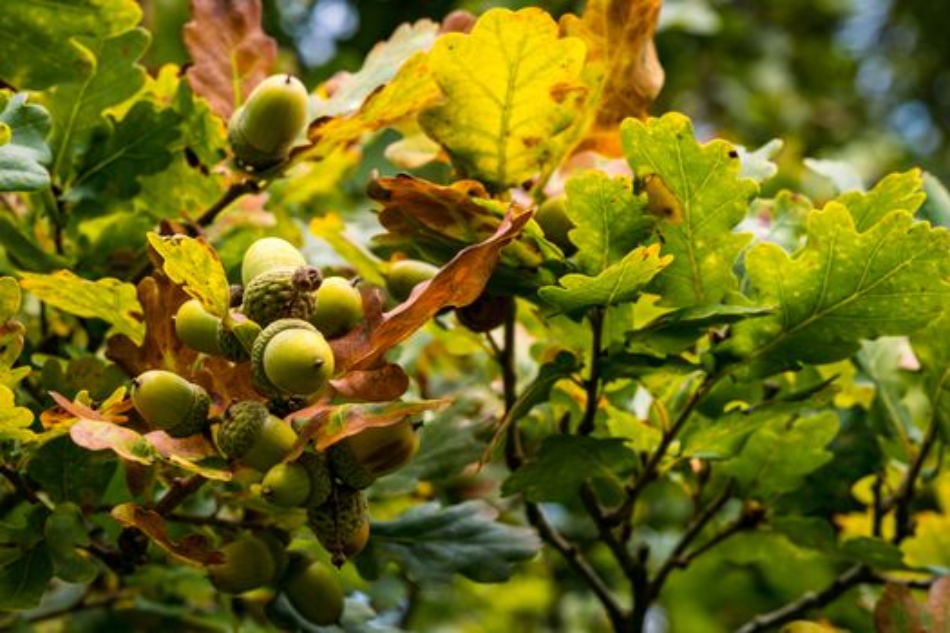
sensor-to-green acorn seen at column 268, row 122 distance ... 574 mm.
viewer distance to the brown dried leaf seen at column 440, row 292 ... 508 mm.
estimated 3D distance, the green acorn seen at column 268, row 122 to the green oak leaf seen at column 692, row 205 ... 118 mm.
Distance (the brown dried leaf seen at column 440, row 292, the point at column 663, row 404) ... 137 mm.
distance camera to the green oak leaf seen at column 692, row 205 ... 554 mm.
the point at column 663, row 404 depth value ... 624 mm.
